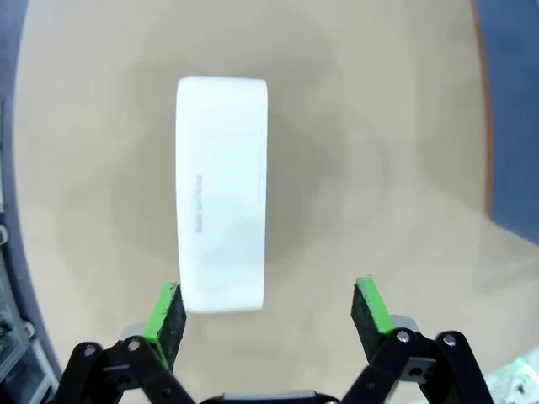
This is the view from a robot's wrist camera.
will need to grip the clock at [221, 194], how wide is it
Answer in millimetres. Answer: 47 millimetres
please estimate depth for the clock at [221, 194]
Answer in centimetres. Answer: 15.7 centimetres
